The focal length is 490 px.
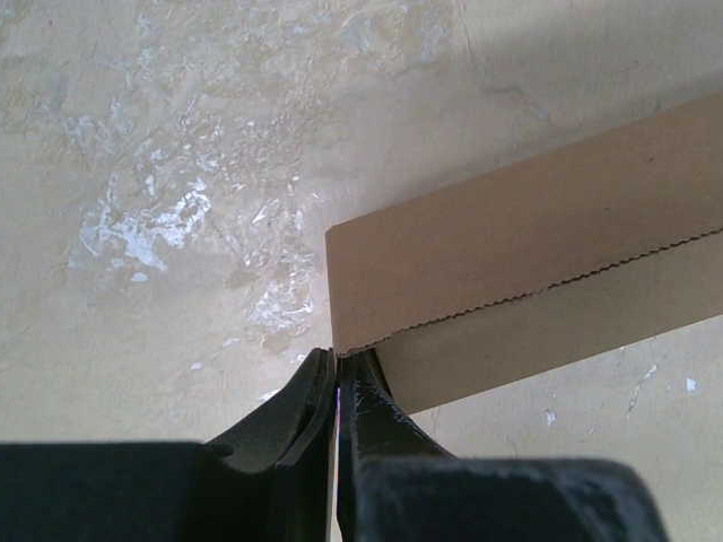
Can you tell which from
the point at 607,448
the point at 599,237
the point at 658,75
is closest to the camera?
the point at 599,237

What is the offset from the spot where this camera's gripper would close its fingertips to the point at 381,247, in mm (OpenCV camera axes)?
(12, -33, -11)

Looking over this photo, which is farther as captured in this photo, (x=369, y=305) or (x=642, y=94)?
(x=642, y=94)

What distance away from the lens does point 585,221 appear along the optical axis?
12.6cm

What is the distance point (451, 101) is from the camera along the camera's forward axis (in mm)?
219

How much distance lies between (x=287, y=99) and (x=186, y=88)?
4.6 centimetres

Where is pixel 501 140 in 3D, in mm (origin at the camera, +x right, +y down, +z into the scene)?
(64, -59, 221)

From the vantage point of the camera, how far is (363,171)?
0.226 metres

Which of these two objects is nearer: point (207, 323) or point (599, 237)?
point (599, 237)

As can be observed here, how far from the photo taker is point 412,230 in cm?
14.0

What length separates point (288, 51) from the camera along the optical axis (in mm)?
217

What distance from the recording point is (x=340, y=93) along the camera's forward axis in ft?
0.721

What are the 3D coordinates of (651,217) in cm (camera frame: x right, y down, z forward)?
(7.3, -1.4, 12.2)

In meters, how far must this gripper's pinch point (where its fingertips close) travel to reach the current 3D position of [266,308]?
0.101

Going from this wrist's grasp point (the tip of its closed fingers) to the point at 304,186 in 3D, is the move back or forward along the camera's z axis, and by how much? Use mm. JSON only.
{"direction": "forward", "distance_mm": 80}

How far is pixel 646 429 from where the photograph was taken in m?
0.246

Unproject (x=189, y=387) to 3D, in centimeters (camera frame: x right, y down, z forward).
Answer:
(-8.9, 6.0, 25.1)

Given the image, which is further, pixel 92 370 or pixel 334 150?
pixel 92 370

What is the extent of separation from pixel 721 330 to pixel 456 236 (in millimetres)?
184

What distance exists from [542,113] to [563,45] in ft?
0.097

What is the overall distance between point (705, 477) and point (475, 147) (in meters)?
0.211

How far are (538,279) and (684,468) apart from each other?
21.0 centimetres

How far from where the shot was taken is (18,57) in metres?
0.222

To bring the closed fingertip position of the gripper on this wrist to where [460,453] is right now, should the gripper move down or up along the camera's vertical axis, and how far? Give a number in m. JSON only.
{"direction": "down", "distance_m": 0.069}

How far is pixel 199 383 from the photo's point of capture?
0.250m

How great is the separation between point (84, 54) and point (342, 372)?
20.1cm

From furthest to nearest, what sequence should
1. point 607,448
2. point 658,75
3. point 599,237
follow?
point 607,448 → point 658,75 → point 599,237
